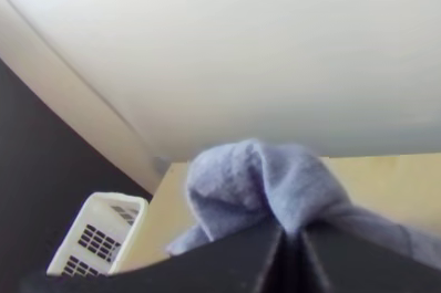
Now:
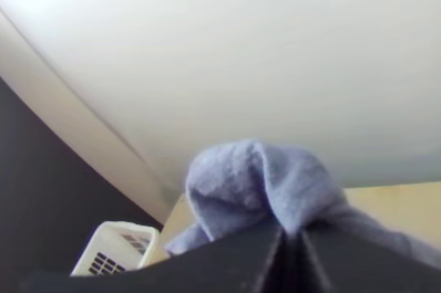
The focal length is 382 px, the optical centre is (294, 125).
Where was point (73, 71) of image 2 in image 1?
[64, 40]
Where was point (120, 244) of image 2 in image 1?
[109, 215]
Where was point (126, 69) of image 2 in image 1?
[117, 36]
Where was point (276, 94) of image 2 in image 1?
[269, 61]
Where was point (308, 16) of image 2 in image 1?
out of view
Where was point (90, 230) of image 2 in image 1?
[79, 203]
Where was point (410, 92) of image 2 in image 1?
[408, 61]
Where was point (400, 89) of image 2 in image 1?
[398, 57]
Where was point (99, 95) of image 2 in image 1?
[89, 64]
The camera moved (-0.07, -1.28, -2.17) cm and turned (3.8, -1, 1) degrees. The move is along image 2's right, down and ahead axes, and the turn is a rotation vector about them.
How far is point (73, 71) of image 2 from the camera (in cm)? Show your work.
Same point in image 1: (64, 40)
Lens distortion: too large to triangulate
Depth: about 101.7 cm
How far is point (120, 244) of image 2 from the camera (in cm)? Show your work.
Same point in image 1: (109, 215)
Lens distortion: too large to triangulate
Depth: about 113.7 cm
